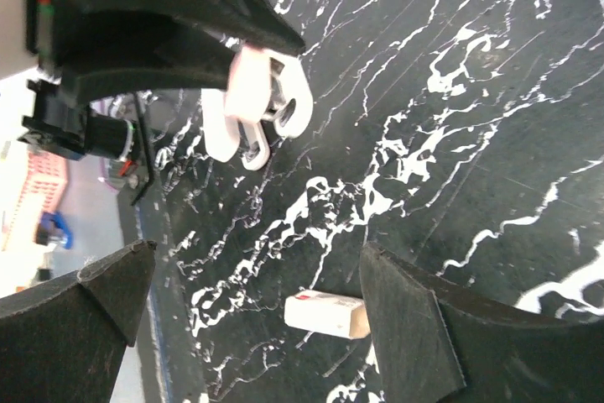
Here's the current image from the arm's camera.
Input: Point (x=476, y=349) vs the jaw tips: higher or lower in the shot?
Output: Point (x=476, y=349) is lower in the shot.
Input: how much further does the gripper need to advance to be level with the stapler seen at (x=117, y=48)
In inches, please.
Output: About 3.9 inches, forward only.
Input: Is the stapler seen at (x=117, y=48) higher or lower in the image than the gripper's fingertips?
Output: In the image, the stapler seen at (x=117, y=48) appears higher than the gripper's fingertips.
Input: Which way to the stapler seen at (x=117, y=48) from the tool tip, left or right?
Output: I'm going with left.
